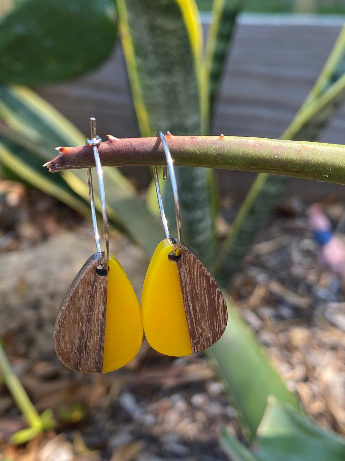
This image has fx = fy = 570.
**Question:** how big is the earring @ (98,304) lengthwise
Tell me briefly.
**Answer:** I'd say 5.5 cm.

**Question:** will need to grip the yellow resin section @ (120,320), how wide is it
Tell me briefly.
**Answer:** My estimate is 0.8 cm.

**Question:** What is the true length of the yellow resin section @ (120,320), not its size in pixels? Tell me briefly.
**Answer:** It's 2.4 cm long.

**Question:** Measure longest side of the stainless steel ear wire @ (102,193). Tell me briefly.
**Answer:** I'd say 3.1 cm.

